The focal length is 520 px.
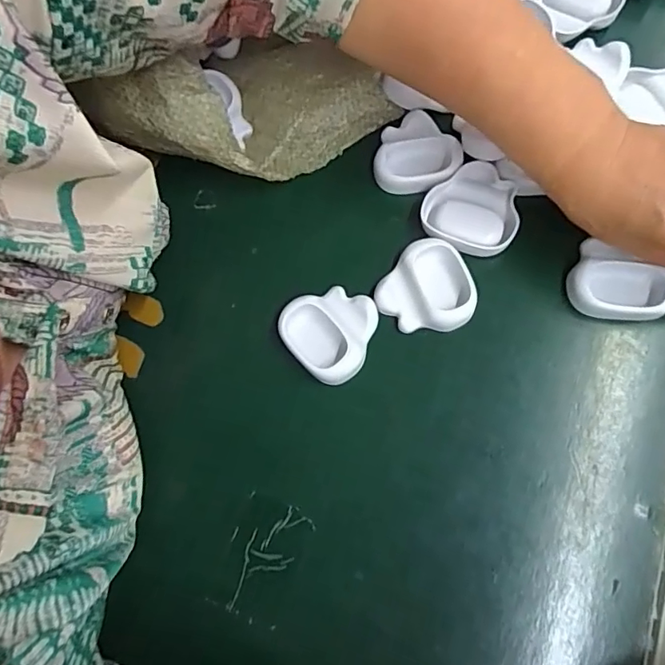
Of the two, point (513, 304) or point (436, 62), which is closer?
point (436, 62)

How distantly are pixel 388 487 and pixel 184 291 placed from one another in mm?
195

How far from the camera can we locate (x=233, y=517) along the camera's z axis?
319 mm

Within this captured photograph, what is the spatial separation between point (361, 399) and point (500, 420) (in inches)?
3.49

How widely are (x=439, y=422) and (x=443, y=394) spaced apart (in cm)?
1.9

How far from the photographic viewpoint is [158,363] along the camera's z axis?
358mm

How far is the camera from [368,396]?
340mm

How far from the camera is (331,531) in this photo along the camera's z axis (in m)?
0.31

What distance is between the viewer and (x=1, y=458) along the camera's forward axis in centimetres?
20.8

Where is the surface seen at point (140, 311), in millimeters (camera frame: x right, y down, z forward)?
(-136, -15, 366)

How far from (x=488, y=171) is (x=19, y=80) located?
0.28 meters

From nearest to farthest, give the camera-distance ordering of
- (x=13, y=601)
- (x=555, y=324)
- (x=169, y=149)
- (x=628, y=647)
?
(x=13, y=601) → (x=628, y=647) → (x=555, y=324) → (x=169, y=149)

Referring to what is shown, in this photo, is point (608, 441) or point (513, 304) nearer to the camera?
point (608, 441)

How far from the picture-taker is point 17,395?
8.97 inches

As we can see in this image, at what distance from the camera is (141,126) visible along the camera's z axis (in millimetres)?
350

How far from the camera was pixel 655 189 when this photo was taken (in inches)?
10.74

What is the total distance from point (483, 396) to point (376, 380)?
6.9cm

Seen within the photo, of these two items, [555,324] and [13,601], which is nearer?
[13,601]

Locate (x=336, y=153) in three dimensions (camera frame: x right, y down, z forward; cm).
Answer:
(0.3, -13.4, 38.6)

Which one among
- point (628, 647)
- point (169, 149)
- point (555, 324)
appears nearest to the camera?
point (628, 647)

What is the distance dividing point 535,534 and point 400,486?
0.08 meters

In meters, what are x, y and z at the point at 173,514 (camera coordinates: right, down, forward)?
(-0.097, 0.111, 0.316)

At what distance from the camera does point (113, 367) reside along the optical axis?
33.4 centimetres
